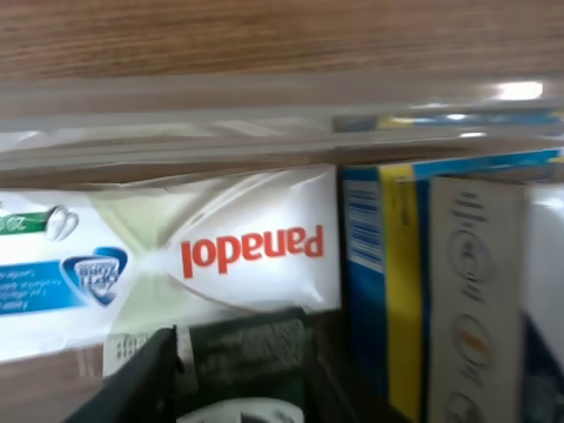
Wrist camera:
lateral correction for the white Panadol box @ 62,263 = Left.
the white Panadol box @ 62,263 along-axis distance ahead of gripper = 33 mm.
